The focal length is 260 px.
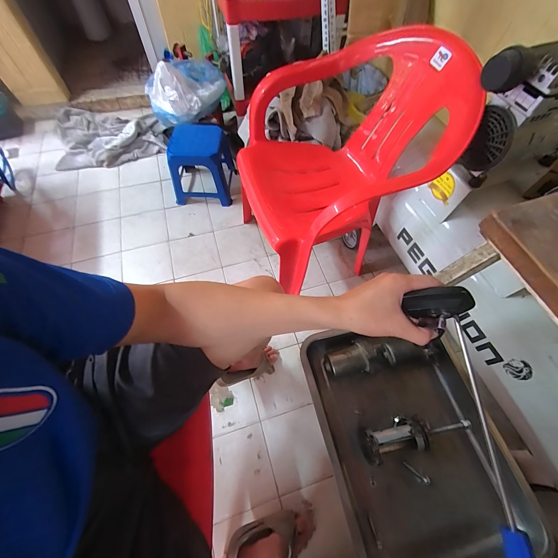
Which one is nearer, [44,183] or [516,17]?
[516,17]

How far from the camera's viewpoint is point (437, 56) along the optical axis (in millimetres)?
578

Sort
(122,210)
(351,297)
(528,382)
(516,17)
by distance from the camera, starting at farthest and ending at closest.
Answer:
1. (122,210)
2. (516,17)
3. (528,382)
4. (351,297)

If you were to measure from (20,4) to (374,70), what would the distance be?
182.5cm

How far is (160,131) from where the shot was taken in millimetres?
1323

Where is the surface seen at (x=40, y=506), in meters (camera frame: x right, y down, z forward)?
(-0.209, 0.200, 0.229)

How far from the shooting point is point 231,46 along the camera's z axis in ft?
3.571

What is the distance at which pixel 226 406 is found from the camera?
838mm

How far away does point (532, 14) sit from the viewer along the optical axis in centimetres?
67.7

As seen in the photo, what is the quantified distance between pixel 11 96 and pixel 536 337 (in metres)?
2.228

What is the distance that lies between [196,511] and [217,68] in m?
1.436

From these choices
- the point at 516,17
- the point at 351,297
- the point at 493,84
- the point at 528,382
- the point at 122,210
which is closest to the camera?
the point at 351,297

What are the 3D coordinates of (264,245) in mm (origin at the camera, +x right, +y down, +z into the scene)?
(-60, -143, 1116)

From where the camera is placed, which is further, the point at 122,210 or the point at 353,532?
the point at 122,210

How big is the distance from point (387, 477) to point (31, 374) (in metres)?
0.522

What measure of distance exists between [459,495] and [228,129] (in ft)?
5.501

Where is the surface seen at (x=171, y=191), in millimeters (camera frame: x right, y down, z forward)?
(-508, -413, 1225)

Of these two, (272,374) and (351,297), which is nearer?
(351,297)

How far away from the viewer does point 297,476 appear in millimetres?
761

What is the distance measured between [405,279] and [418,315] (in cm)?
5.6

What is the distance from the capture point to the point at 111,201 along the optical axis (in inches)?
47.02

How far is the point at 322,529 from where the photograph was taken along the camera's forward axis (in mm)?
714

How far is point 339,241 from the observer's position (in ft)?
3.747
